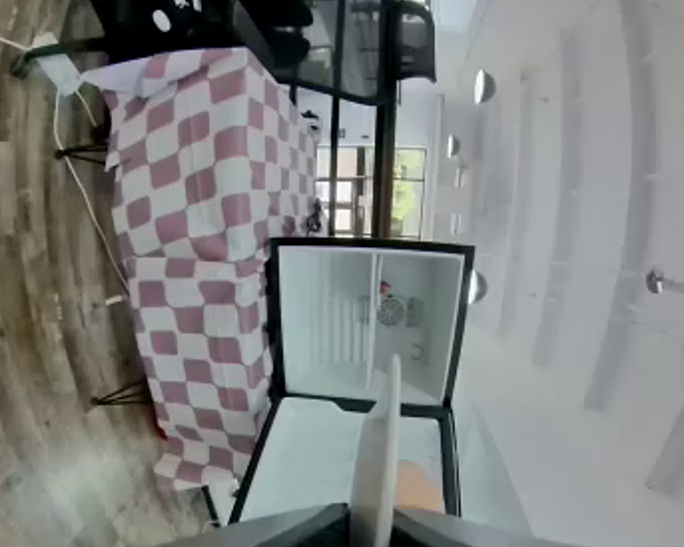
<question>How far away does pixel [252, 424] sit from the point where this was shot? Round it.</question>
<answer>around 66 cm</answer>
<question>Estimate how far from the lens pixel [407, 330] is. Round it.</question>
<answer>around 88 cm</answer>
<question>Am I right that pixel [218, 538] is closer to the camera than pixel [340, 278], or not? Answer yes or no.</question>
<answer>yes</answer>
